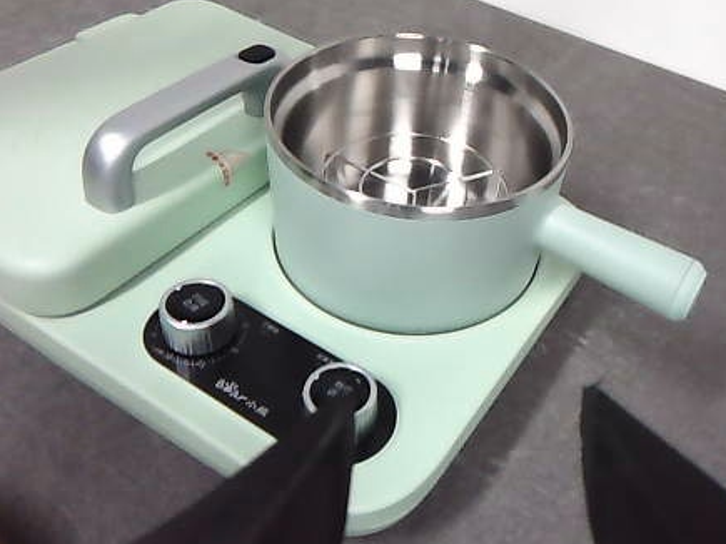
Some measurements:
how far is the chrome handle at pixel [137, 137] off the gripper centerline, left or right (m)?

0.160 m to the left.

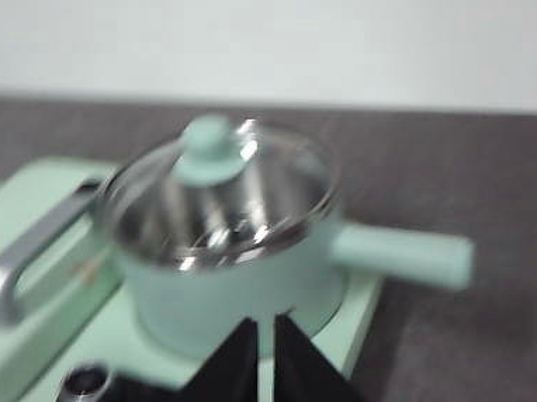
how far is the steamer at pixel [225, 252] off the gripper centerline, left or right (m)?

0.021 m to the left.

